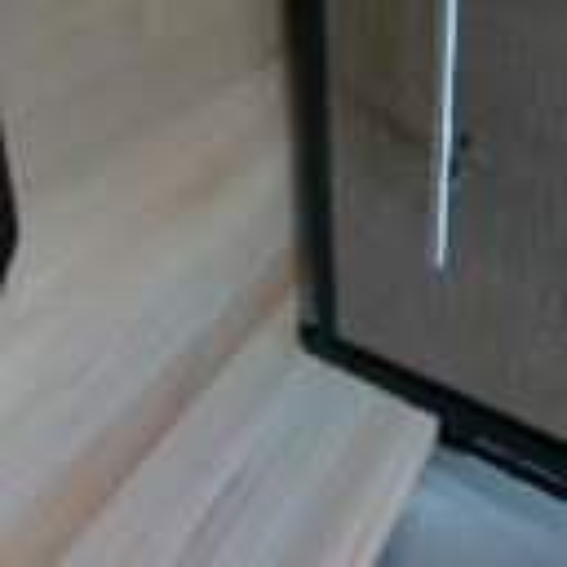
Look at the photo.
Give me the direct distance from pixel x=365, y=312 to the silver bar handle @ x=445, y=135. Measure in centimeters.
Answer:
approx. 12.9 cm
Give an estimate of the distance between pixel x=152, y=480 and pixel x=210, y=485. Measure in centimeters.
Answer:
approx. 5.8 cm
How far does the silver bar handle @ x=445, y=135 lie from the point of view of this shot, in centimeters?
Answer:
approx. 32.6 cm
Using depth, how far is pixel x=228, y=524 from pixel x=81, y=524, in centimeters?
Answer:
approx. 13.5 cm
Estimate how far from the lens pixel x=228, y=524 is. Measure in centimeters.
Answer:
approx. 42.9 cm
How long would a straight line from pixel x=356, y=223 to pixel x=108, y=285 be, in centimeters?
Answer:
approx. 17.9 cm
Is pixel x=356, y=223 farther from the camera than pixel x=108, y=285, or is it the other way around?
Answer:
pixel x=356, y=223
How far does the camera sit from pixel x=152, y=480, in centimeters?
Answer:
approx. 36.1 cm
